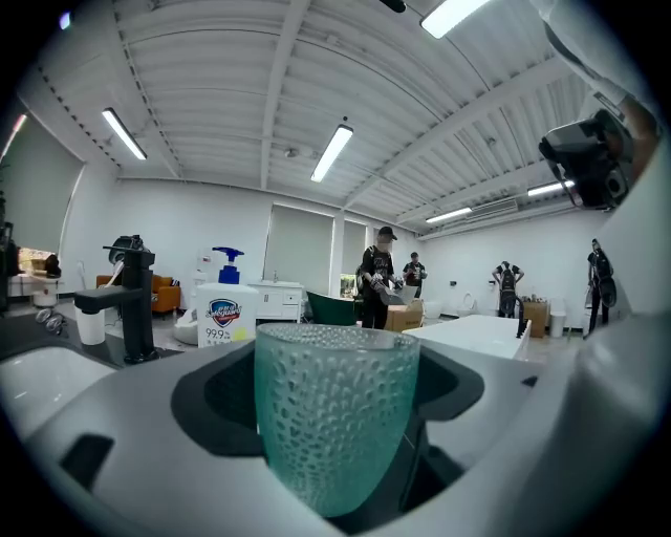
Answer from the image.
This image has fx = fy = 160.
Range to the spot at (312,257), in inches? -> 139.5 inches
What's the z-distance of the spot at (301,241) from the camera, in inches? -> 136.4 inches
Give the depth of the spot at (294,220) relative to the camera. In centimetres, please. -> 342.2 centimetres
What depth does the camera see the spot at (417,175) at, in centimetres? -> 244.2 centimetres
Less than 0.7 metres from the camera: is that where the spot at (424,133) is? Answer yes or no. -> No
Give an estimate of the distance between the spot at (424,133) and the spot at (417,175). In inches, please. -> 37.7 inches
